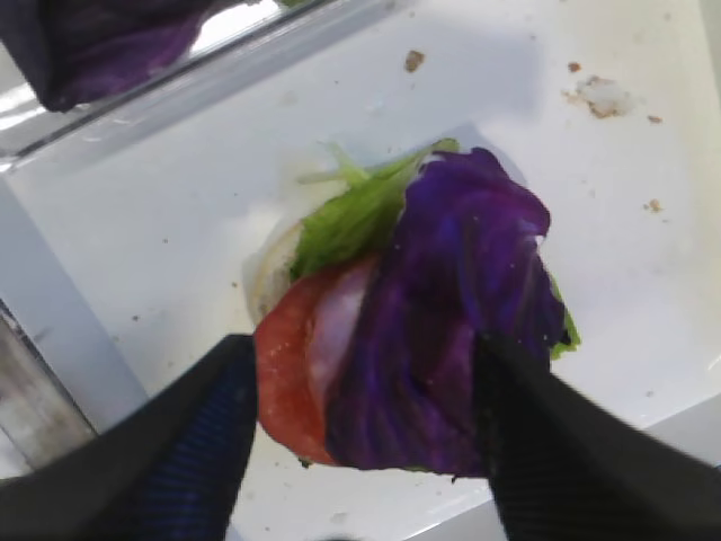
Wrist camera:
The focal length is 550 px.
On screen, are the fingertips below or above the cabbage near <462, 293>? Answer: Below
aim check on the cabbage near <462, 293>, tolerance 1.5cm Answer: Nope
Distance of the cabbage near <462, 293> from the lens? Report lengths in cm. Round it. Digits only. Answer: 15
